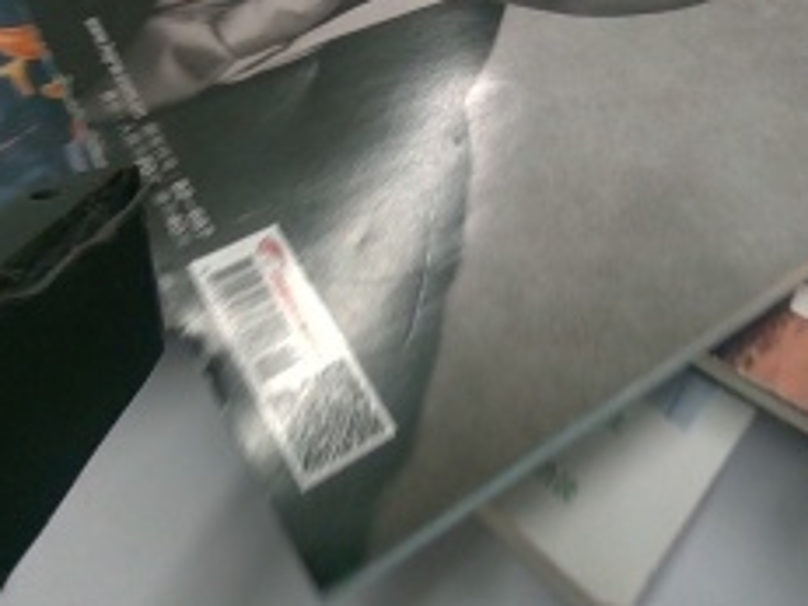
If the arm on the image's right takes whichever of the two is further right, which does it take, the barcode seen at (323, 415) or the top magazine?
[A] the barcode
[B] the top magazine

B

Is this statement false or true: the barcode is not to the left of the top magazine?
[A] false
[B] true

A

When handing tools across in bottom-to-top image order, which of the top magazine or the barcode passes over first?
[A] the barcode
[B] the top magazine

A

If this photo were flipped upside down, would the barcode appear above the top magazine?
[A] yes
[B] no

A

